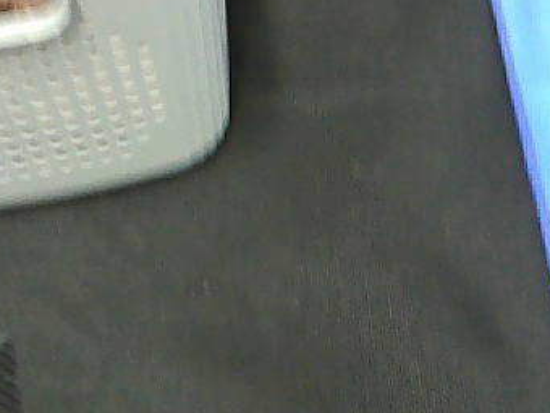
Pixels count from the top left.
From the viewpoint, pixel (x=261, y=209) is farther than pixel (x=149, y=38) by approximately 8 cm.
Pixel (x=133, y=381) has a depth from the camera of 39 cm.
Pixel (x=369, y=371) appears at a camera distance of 38 cm.
Along the camera's viewing axis, pixel (x=181, y=251) is 42 cm out.
